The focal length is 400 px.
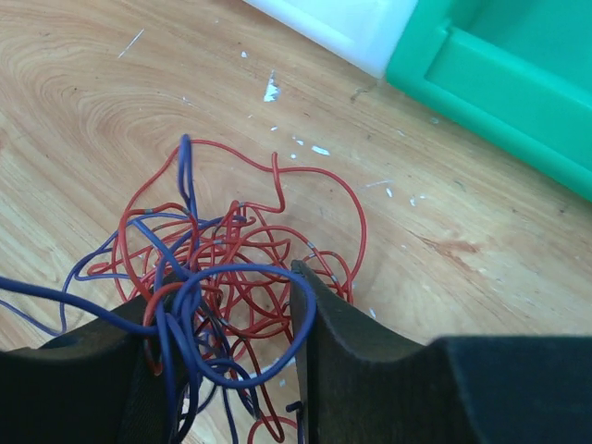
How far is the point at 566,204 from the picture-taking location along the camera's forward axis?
0.175 m

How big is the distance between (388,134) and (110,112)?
152mm

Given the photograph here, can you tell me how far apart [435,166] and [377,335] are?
124 millimetres

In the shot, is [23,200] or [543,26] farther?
[23,200]

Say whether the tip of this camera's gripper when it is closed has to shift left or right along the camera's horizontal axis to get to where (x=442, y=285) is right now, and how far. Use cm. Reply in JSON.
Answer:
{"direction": "right", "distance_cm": 8.1}

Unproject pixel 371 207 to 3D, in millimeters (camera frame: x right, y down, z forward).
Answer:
(34, -7, 186)

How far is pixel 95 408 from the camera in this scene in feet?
0.178

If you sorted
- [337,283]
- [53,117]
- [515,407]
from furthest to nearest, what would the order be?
1. [53,117]
2. [337,283]
3. [515,407]

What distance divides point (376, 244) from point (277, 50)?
0.376 feet

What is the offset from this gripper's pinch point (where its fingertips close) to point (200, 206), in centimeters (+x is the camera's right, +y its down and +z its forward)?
(-2.9, -2.6, 4.9)

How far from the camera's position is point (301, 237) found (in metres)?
0.186

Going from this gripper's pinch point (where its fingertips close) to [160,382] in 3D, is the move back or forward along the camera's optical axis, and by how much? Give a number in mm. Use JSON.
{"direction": "back", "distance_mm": 61}

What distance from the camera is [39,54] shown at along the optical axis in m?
0.233

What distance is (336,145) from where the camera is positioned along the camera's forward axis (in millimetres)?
194

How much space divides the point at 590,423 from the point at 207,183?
18.4 cm

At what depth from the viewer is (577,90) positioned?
140 millimetres

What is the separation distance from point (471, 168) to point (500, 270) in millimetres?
46

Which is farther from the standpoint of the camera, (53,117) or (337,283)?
(53,117)

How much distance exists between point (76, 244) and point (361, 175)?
0.152m

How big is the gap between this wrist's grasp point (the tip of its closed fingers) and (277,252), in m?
0.040

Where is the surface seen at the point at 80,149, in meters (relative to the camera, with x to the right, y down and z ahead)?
(-0.122, -0.041, 0.214)

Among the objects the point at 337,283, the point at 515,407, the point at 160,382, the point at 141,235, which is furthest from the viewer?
the point at 141,235

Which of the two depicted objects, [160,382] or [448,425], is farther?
[160,382]

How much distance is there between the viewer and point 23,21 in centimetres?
24.0

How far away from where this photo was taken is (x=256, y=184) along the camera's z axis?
0.195m

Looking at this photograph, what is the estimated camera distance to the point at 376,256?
0.594 ft

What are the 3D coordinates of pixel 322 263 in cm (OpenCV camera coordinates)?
(1.1, 1.8, 18.0)
